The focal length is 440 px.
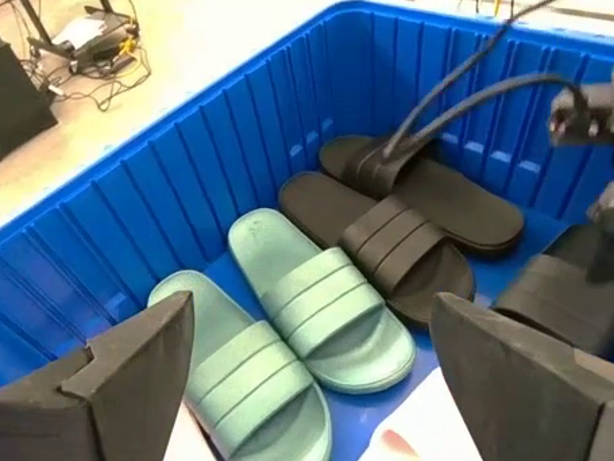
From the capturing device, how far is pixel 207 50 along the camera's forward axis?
2705 millimetres

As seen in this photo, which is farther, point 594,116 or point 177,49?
point 177,49

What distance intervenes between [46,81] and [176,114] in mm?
2693

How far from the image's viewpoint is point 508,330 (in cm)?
8.6

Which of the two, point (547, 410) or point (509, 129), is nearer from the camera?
point (547, 410)

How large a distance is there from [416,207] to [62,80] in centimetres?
296.4

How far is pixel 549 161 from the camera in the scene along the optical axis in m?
0.478

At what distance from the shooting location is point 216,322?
1.457ft

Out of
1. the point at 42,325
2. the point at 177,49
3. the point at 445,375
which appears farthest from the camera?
the point at 177,49

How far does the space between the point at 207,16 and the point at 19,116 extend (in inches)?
56.92

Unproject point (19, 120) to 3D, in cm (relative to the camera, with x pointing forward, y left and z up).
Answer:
(228.0, 158.4, 60.4)

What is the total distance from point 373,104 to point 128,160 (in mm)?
335

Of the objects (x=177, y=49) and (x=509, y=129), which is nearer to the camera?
(x=509, y=129)

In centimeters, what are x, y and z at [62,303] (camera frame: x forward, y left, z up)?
(39.5, 23.1, -6.9)

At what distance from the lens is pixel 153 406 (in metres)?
0.077

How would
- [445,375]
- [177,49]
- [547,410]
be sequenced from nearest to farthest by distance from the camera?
[547,410] → [445,375] → [177,49]

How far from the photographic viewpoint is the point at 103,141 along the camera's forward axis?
2257mm

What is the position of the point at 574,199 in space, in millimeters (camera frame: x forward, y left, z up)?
(485, -284, 33)

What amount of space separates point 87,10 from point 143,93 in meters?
1.300

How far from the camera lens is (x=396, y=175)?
0.508 metres

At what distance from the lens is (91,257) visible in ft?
1.308

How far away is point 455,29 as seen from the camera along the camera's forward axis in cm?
45.7

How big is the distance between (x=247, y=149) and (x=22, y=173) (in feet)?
7.225
